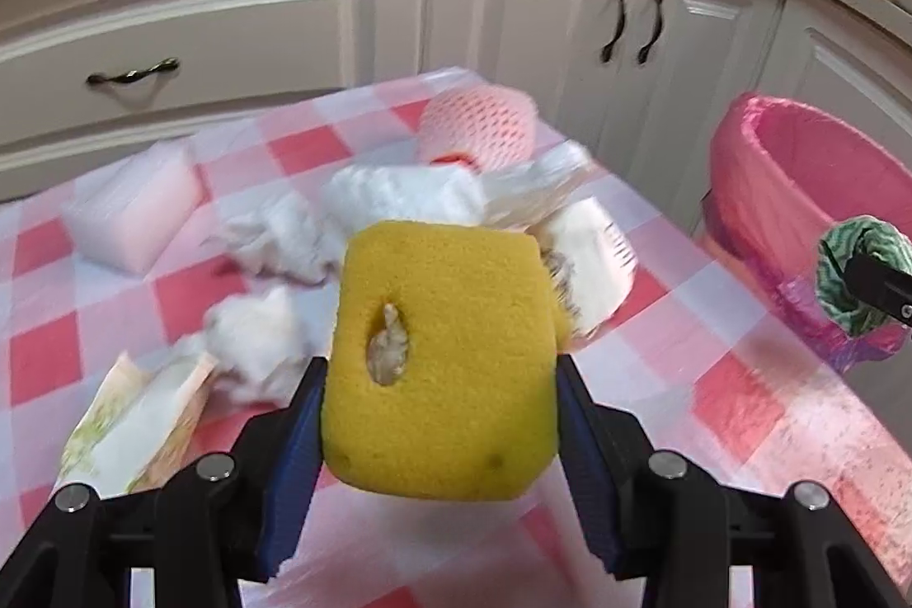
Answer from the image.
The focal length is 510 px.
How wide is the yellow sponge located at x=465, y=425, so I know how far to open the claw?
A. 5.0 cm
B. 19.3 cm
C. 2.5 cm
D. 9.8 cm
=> A
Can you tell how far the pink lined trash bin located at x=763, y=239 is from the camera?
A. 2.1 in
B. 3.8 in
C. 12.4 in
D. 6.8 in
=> C
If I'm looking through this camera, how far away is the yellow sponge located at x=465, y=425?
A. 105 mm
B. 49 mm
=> A
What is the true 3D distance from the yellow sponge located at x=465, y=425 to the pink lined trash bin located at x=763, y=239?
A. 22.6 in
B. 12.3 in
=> B
